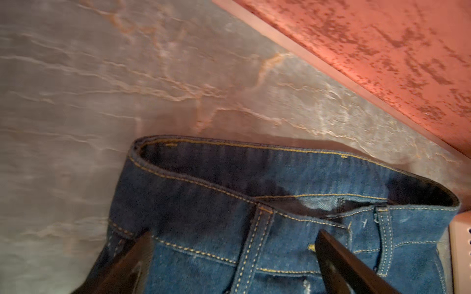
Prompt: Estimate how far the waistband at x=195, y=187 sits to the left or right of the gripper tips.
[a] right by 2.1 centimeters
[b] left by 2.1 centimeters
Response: b

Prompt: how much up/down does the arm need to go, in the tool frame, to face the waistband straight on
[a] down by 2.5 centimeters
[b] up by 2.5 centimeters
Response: b

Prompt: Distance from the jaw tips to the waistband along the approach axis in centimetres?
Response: 1.5 centimeters.

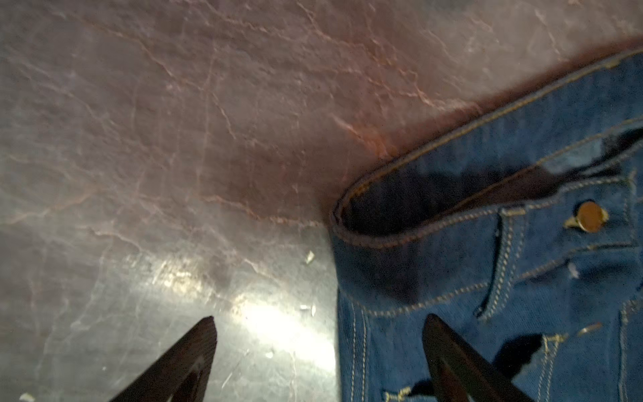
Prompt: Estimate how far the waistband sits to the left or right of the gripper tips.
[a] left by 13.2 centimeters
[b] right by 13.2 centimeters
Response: b

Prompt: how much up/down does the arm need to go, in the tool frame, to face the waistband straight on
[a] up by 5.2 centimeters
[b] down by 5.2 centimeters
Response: a

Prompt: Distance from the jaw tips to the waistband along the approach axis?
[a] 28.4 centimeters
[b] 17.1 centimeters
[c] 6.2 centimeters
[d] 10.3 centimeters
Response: c

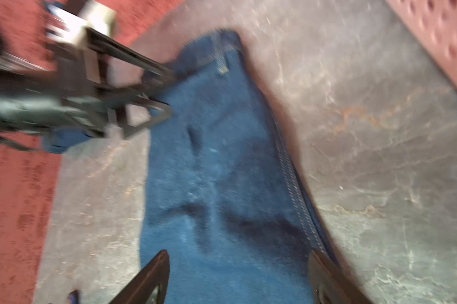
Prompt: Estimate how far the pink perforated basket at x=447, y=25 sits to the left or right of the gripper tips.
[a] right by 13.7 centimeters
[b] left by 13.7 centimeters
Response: a

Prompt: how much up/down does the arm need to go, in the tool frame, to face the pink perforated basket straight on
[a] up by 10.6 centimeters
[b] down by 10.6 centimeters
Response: a

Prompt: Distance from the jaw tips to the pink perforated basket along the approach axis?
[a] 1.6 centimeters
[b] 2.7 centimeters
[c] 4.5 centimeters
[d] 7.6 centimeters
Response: d

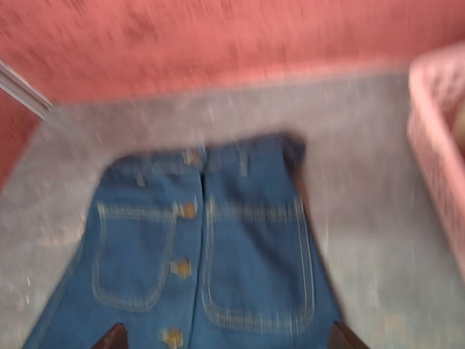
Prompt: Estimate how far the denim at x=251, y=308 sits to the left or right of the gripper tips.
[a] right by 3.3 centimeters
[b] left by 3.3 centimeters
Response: a

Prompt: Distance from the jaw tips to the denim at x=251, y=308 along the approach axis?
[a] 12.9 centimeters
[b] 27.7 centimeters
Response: a

